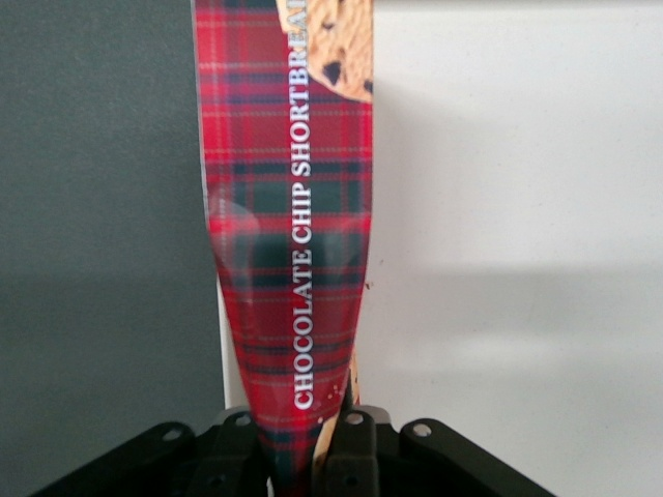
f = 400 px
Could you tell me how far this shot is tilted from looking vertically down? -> 9 deg.
